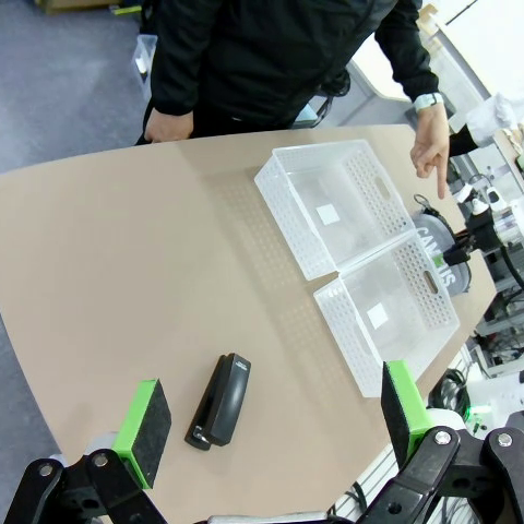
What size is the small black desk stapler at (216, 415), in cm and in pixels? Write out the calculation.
Actual size ≈ 12.3 cm
Edge pixels: (202, 450), (243, 356)
Size in pixels = √((243 − 202)² + (450 − 356)²) = 103 px
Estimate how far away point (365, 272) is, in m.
0.711
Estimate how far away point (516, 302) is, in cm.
231.8
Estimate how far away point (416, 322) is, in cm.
74.7
